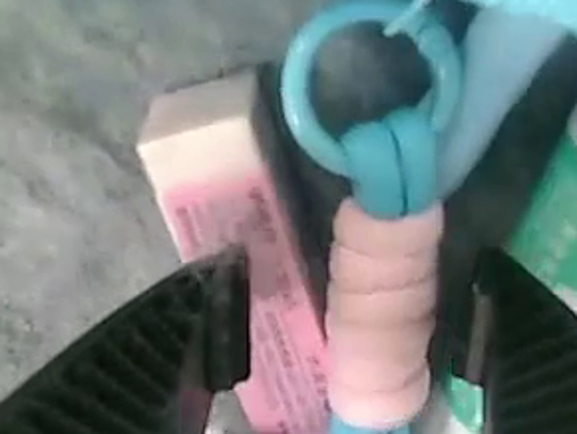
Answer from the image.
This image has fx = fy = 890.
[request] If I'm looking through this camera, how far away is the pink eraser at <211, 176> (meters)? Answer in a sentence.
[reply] The picture puts the pink eraser at <211, 176> at a depth of 0.128 m.
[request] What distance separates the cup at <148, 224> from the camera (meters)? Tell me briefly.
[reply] This photo doesn't show any cup.
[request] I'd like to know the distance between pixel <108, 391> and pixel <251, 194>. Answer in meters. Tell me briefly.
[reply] From pixel <108, 391> to pixel <251, 194> it is 0.037 m.
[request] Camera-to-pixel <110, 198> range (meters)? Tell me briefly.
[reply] Pixel <110, 198> has a depth from the camera of 0.150 m.
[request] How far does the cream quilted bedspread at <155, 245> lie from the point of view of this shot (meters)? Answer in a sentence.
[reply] I don't see any cream quilted bedspread in this image.
